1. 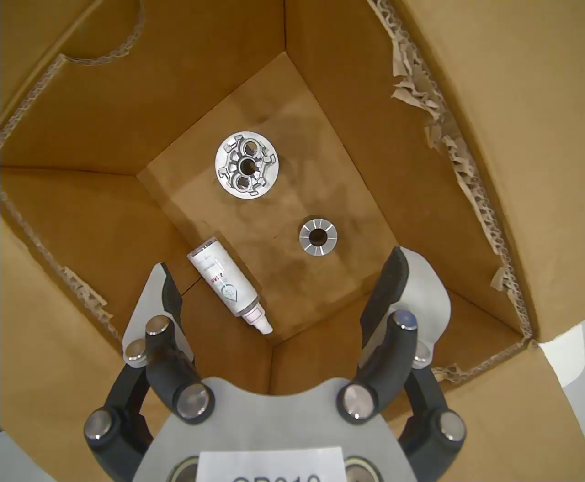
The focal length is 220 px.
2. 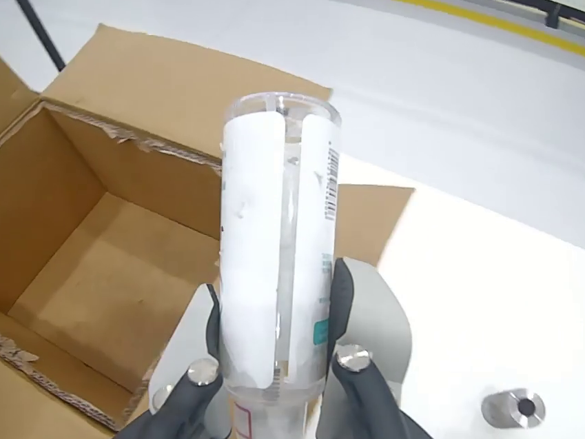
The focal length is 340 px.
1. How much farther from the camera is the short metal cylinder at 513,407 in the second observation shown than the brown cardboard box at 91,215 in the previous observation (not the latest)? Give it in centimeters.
13.0 cm.
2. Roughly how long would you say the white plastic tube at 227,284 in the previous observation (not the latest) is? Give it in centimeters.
About 13.8 cm.
